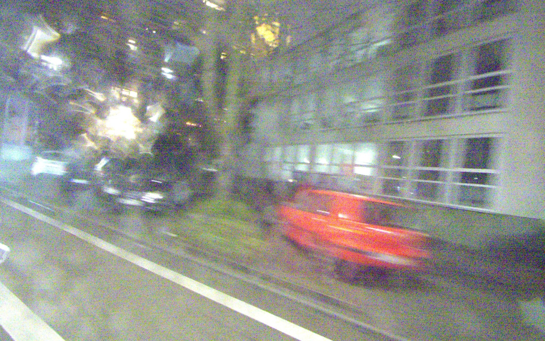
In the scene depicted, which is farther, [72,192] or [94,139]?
[94,139]

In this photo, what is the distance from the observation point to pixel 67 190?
9.56 m

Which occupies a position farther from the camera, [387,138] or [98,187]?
[387,138]

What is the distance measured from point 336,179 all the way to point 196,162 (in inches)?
307

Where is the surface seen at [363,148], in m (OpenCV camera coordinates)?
(6.22, -2.00, 19.46)

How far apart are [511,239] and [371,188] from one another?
20.0 feet

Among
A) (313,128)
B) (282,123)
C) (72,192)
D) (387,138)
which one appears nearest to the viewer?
(72,192)

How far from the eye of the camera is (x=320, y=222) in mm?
5344

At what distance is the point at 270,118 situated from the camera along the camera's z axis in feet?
84.8

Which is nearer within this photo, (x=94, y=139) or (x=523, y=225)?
(x=523, y=225)

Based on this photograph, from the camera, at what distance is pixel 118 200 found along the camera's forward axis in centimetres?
722

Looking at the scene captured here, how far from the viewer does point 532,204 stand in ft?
38.6

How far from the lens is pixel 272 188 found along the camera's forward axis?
20.5 metres

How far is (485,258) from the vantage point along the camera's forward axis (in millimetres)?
8761

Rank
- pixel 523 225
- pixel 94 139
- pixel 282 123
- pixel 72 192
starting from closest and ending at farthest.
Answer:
pixel 72 192, pixel 523 225, pixel 94 139, pixel 282 123

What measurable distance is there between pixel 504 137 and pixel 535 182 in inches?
126

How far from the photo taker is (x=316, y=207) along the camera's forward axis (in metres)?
5.73

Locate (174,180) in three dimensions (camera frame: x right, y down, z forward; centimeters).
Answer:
(-319, 7, 898)

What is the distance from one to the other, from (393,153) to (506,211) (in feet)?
19.6

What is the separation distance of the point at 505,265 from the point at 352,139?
9.87 metres

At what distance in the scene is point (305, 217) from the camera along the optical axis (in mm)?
6011

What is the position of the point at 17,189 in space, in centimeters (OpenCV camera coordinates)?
(-841, 35, 919)

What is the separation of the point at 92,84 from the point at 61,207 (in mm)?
10358
